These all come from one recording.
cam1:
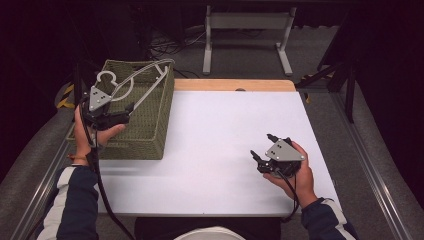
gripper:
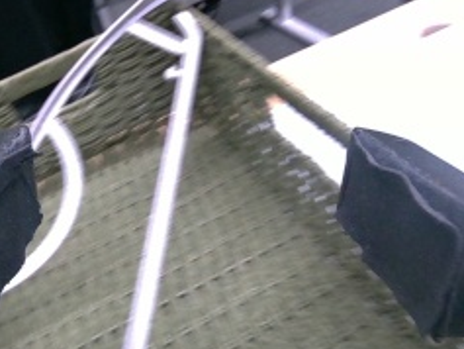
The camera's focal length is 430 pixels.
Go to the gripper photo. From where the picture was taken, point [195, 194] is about 0.35 m away.
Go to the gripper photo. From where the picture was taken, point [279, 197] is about 0.33 m away.
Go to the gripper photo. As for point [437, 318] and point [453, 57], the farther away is point [453, 57].
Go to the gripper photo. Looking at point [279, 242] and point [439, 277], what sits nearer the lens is point [439, 277].
